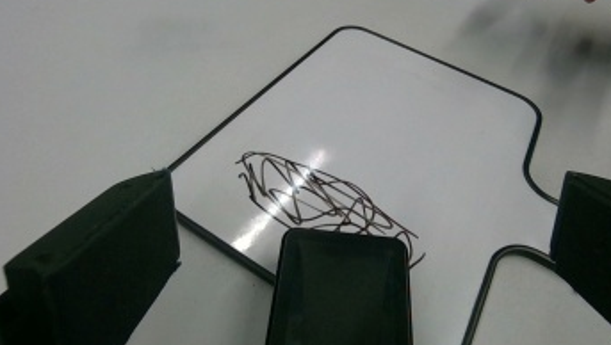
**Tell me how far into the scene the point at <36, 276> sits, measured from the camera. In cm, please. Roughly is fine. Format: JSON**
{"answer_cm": 6}

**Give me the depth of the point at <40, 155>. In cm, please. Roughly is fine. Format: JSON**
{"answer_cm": 21}

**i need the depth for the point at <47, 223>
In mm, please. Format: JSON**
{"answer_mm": 184}

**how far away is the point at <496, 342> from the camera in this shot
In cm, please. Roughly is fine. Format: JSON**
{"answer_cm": 16}

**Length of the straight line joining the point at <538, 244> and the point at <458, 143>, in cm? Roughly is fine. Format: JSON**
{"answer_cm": 7}

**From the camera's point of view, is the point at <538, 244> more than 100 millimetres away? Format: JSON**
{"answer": true}

